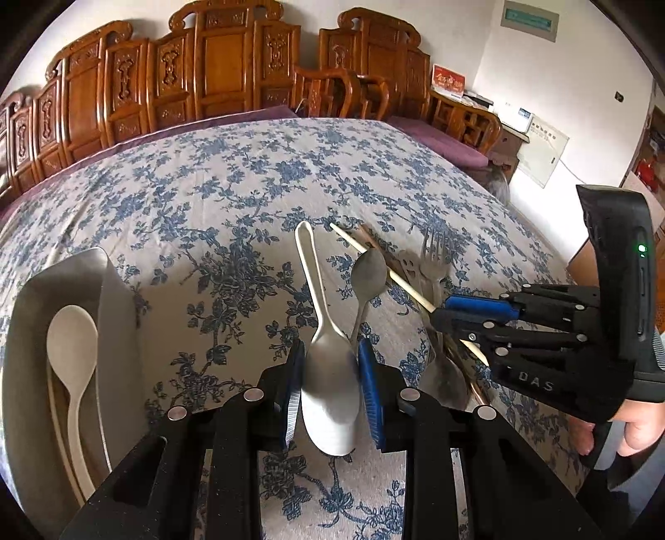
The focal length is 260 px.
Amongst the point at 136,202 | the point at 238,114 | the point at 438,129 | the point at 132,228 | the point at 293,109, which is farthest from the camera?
the point at 438,129

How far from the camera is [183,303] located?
0.174 meters

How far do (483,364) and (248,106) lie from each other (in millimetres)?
1234

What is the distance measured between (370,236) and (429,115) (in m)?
1.466

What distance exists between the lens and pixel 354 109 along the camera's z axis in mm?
622

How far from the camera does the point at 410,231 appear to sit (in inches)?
10.64

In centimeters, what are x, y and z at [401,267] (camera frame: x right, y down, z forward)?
(6.4, -1.4, 23.0)

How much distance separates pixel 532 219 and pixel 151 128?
222.9 cm

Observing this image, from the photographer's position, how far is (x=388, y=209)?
0.292 metres

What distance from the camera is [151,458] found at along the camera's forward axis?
0.045 metres

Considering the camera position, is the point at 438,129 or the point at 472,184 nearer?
the point at 472,184

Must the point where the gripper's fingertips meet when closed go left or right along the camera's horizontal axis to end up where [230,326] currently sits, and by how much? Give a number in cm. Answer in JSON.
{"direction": "left", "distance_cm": 7.2}

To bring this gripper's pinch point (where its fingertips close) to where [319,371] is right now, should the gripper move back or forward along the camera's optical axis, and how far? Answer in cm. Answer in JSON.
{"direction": "back", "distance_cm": 2.0}

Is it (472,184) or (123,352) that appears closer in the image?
(123,352)

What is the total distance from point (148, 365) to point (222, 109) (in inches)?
45.47

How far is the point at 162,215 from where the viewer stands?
236mm

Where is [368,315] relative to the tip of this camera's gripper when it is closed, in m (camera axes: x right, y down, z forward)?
(0.027, -0.010, 0.062)

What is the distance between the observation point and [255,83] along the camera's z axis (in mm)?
843

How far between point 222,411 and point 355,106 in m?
0.785

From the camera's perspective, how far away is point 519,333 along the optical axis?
0.113m

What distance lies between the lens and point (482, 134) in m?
0.982

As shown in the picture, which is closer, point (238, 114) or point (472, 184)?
point (472, 184)

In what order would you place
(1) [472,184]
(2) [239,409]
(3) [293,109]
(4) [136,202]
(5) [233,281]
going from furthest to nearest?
(3) [293,109], (1) [472,184], (4) [136,202], (5) [233,281], (2) [239,409]

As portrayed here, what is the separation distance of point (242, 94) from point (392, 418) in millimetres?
1249

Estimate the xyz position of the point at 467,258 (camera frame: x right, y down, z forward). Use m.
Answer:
(0.151, -0.027, 0.257)

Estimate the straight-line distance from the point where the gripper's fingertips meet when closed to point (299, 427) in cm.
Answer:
5.4

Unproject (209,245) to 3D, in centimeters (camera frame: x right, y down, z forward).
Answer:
(-11.3, -3.4, 21.6)
